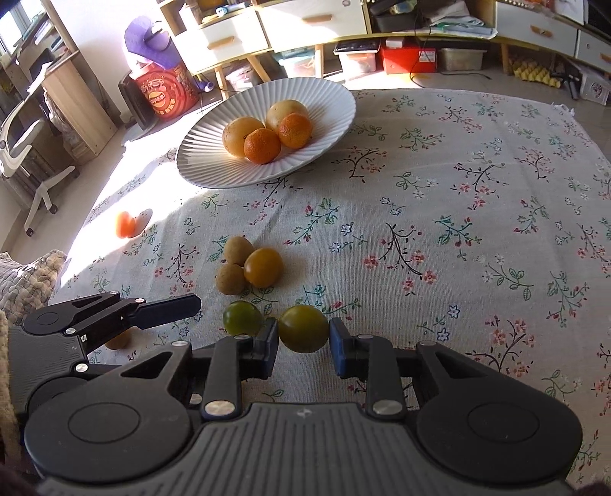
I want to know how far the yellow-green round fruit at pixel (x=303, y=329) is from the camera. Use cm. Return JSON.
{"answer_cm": 13.2}
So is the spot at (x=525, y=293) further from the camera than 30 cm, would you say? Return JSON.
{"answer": false}
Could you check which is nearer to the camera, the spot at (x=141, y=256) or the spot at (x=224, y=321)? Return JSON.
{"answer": "spot at (x=224, y=321)"}
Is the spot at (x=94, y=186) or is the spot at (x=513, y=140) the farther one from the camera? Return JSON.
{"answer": "spot at (x=94, y=186)"}
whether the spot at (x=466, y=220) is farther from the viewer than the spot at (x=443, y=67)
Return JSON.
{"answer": false}
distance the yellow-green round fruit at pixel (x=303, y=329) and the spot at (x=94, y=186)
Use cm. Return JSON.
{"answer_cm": 149.2}
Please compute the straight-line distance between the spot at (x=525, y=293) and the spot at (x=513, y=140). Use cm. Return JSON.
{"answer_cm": 18.9}
